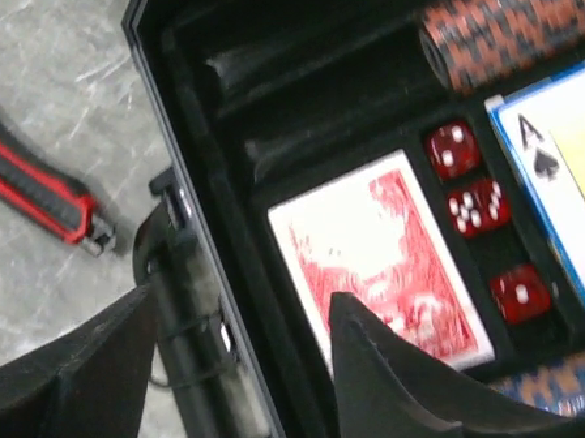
How much distance separates the camera from the point at (522, 128)? Report lengths in meters. Number only.
Answer: 0.229
The point at (483, 48) or the point at (79, 25), farther from camera?
Answer: point at (79, 25)
Which has the lower depth value, the point at (458, 29) or the point at (89, 368)?
Answer: point at (89, 368)
What's the camera's distance to the point at (440, 261)? Report lengths in meters. Number only.
Answer: 0.234
what depth is the point at (581, 97) at
Report lengths in meters. Number only.
Answer: 0.225
I'm wondering how far the point at (89, 368) is from the point at (522, 128). Report lengths in meters. Number only.
Answer: 0.196
